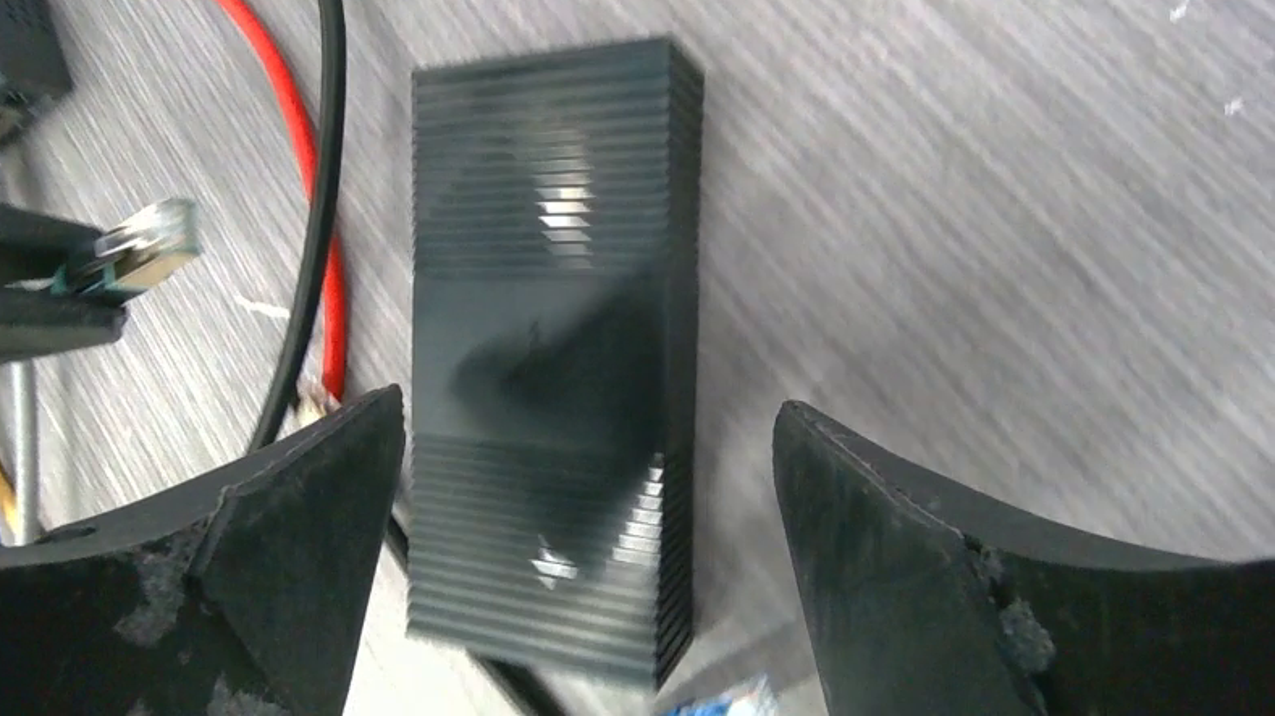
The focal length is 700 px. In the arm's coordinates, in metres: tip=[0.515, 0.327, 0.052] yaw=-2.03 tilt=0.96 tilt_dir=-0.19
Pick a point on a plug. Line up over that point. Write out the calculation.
Plug: at (139, 251)
Where the gripper would land: (584, 408)
Error right in the image ≈ -0.072 m
Error up in the image ≈ 0.030 m
Image right, in the arm's axes = (cos(yaw), sin(yaw)) = (cos(-2.03), sin(-2.03)) = (-0.443, -0.896)
Image up, in the arm's axes = (-sin(yaw), cos(yaw)) = (0.896, -0.443)
Move = error right × image right + error up × image up = -0.072 × (-0.443, -0.896) + 0.030 × (0.896, -0.443) = (0.059, 0.051) m
Goal = tip + move = (0.515, 0.327) + (0.059, 0.051) = (0.574, 0.378) m
Distance to move = √(0.059² + 0.051²) = 0.078 m
Lined up already (within 0.02 m)? 0.078 ≥ 0.02, so no
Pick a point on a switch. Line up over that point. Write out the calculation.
Switch: at (551, 345)
Where the gripper would land: (584, 408)
Error right in the image ≈ -0.008 m
Error up in the image ≈ 0.013 m
Image right, in the arm's axes = (cos(yaw), sin(yaw)) = (cos(-2.03), sin(-2.03)) = (-0.443, -0.896)
Image up, in the arm's axes = (-sin(yaw), cos(yaw)) = (0.896, -0.443)
Move = error right × image right + error up × image up = -0.008 × (-0.443, -0.896) + 0.013 × (0.896, -0.443) = (0.015, 0.001) m
Goal = tip + move = (0.515, 0.327) + (0.015, 0.001) = (0.530, 0.328) m
Distance to move = √(0.015² + 0.001²) = 0.015 m
Lined up already (within 0.02 m)? 0.015 < 0.02, so yes
